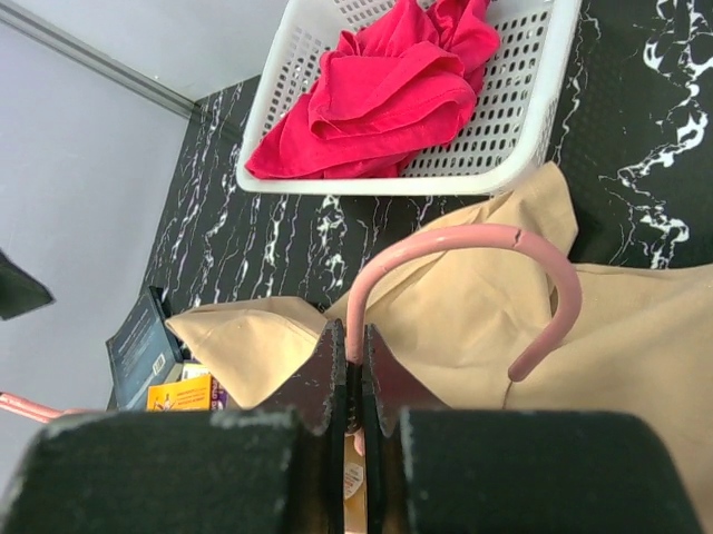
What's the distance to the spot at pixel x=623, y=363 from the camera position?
about 26.1 centimetres
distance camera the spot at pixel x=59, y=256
about 76.7 centimetres
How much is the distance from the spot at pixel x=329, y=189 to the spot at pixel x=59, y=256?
about 64.0 centimetres
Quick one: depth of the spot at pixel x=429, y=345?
about 37.7 centimetres
